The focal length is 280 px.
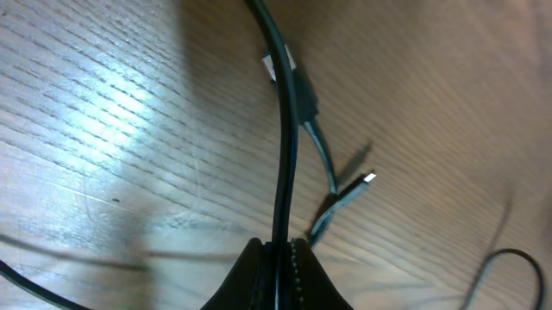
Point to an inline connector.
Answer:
(300, 86)

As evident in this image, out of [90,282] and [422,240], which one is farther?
[422,240]

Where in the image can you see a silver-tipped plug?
[365,179]

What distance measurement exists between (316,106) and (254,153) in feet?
0.139

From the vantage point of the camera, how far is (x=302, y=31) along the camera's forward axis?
12.9 centimetres

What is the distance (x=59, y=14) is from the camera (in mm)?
104

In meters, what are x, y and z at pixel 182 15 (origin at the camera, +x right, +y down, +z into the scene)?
(-0.039, -0.058, 0.114)

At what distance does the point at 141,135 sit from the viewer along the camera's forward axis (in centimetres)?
13.4

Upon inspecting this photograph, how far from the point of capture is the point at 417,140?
0.180m

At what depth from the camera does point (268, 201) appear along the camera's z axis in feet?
0.574

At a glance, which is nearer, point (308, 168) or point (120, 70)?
point (120, 70)

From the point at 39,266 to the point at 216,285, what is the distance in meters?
0.106

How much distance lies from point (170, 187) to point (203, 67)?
6.8cm

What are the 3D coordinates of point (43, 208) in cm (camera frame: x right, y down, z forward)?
(-11.9, 2.7, 14.1)

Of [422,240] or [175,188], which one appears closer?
[175,188]

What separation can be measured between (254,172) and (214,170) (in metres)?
0.023

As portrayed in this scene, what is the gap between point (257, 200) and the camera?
0.172m

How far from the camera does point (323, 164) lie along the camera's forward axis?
17.1 centimetres

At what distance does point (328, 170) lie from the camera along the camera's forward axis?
0.565 ft
